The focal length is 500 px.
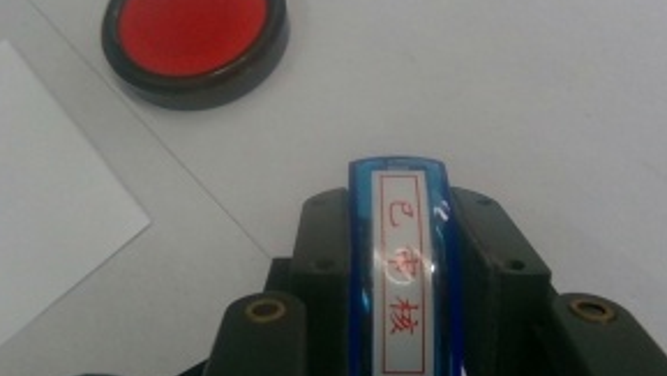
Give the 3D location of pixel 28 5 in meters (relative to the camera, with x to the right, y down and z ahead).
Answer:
(-0.127, -0.076, 0.215)

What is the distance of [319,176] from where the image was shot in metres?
0.170

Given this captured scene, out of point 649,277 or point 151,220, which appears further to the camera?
point 151,220

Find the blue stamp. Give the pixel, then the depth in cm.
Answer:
(402, 282), 8.2 cm

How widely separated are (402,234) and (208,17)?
0.137 metres

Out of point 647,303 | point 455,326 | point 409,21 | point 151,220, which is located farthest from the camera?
point 409,21

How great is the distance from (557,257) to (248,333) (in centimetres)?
11.8

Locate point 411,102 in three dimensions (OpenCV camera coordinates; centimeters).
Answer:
(2.8, -3.0, 17.9)

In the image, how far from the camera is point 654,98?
0.170 meters

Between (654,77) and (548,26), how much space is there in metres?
0.041

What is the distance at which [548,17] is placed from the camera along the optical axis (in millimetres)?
188

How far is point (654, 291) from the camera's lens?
145 mm

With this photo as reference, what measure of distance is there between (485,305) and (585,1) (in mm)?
163

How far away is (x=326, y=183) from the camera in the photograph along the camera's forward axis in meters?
0.169

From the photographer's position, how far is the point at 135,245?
0.548 feet

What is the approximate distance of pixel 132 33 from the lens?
0.187 metres

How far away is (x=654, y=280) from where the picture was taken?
14.6 cm

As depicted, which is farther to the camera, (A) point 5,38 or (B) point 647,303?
(A) point 5,38
